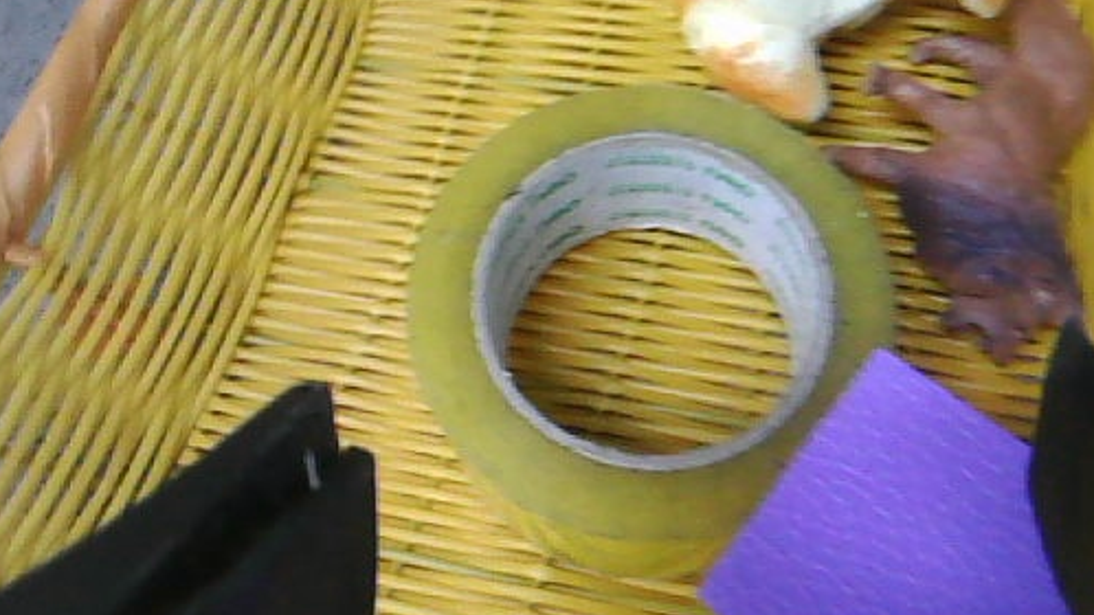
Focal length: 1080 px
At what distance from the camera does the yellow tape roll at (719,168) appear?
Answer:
27.1 centimeters
